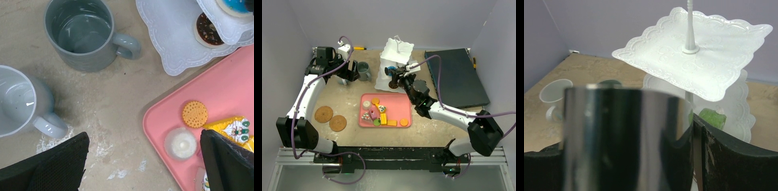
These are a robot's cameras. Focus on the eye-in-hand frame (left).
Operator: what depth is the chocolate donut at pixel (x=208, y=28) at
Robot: 34.7 centimeters.
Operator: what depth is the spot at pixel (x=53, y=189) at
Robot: 10.0 centimeters.
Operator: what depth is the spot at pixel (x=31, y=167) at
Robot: 9.0 centimeters.
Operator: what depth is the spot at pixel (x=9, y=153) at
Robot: 35.3 centimeters.
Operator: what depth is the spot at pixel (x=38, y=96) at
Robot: 28.3 centimeters.
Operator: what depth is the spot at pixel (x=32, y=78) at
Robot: 29.9 centimeters.
